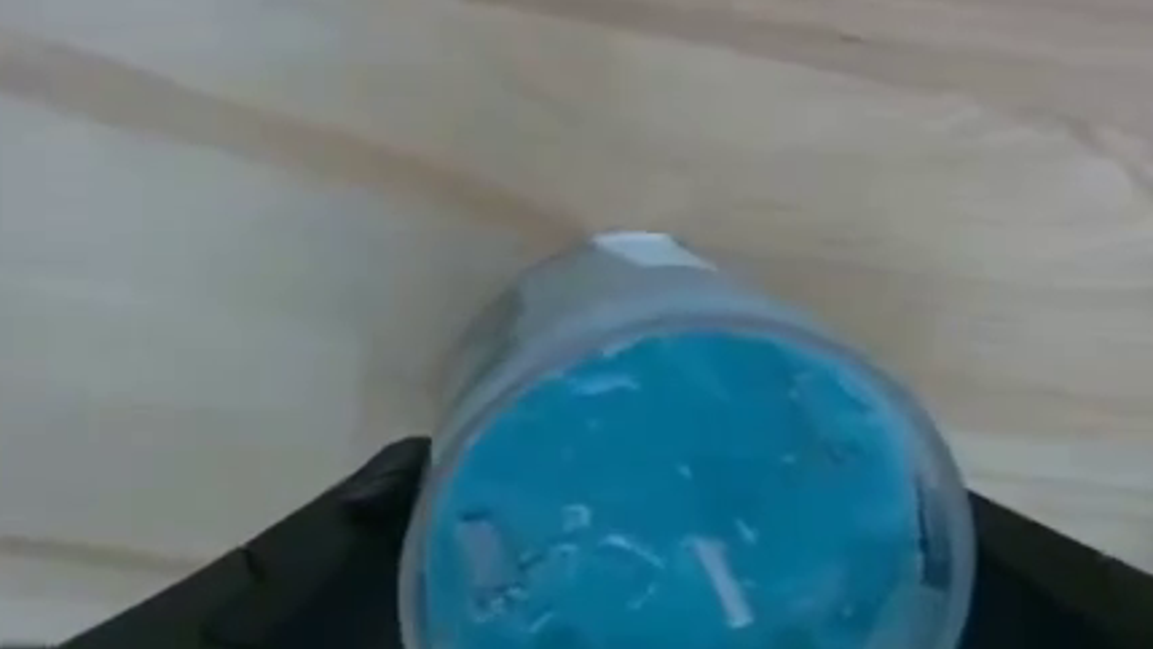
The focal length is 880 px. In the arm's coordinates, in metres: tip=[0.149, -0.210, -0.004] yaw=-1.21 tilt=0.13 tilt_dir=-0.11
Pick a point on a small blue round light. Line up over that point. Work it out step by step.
Small blue round light: at (682, 526)
Going straight down, the gripper lands at: (646, 476)
Gap right in the image ≈ -0.002 m
Gap up in the image ≈ 0.008 m, ignoring height (the point only appears below the landing spot because of the viewpoint)
Image right, in the arm's axes = (cos(yaw), sin(yaw)) = (cos(-1.21), sin(-1.21)) = (0.353, -0.936)
Image up, in the arm's axes = (-sin(yaw), cos(yaw)) = (0.936, 0.353)
Move = gap right × image right + gap up × image up = -0.002 × (0.353, -0.936) + 0.008 × (0.936, 0.353) = (0.007, 0.005) m
Target = tip + move = (0.149, -0.210) + (0.007, 0.005) = (0.156, -0.205) m
Distance to move = √(0.007² + 0.005²) = 0.009 m
Lined up to begin with (within 0.02 m)? 0.009 < 0.02, so yes
